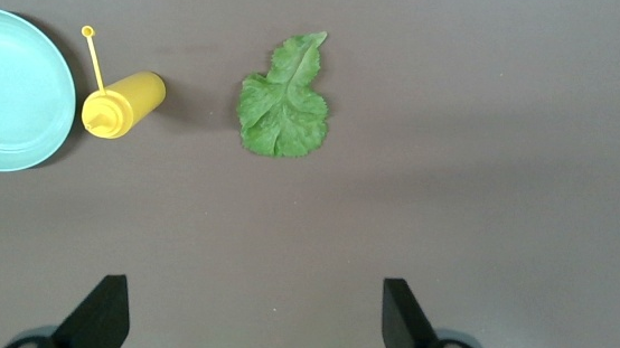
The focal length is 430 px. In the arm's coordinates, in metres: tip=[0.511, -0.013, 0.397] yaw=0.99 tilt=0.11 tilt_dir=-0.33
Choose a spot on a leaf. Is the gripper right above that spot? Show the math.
Leaf: at (281, 112)
Spot straight below the gripper: (267, 110)
Offset right in the image ~ 0.017 m
Offset up in the image ~ -0.004 m
Image right, in the arm's axes = (cos(yaw), sin(yaw)) = (cos(0.99), sin(0.99)) = (0.549, 0.836)
Image up, in the arm's axes = (-sin(yaw), cos(yaw)) = (-0.836, 0.549)
Move = offset right * image right + offset up * image up = 0.017 * (0.549, 0.836) + (-0.004) * (-0.836, 0.549) = (0.013, 0.012) m
New position = tip + move = (0.511, -0.013) + (0.013, 0.012) = (0.524, -0.001) m
Length of the move = sqrt(0.013**2 + 0.012**2) = 0.018 m
Lined up (within 0.02 m)? 0.018 < 0.02, so yes
